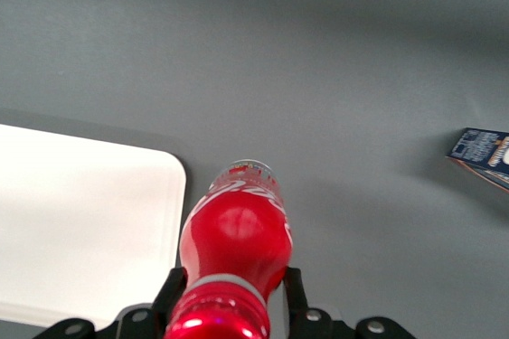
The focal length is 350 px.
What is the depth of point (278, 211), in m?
0.161
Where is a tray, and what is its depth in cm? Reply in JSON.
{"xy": [59, 221], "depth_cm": 45.9}
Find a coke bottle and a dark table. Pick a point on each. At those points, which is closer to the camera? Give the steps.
Coke bottle: at (233, 262), depth ~ 12.7 cm
Dark table: at (357, 67), depth ~ 41.8 cm
Compare the depths: 12.7 < 41.8
Closer: coke bottle
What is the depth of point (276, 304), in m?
0.460
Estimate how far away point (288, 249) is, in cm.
15.3
